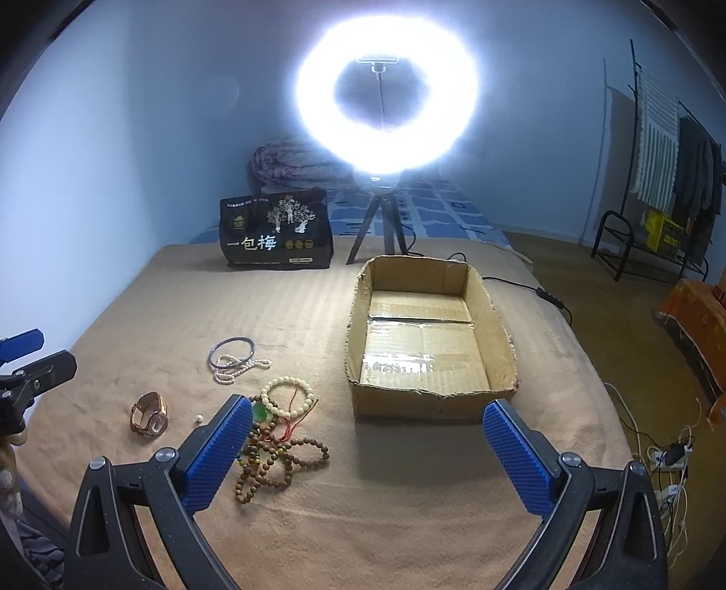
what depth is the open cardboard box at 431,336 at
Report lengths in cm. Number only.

37.6

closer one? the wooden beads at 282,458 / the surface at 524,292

wooden beads at 282,458

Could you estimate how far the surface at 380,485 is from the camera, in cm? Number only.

22.3

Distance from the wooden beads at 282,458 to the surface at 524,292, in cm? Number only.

49.3

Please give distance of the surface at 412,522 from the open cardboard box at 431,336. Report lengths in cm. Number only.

24.4

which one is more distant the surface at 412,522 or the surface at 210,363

surface at 210,363

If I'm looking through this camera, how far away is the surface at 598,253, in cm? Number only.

143.3

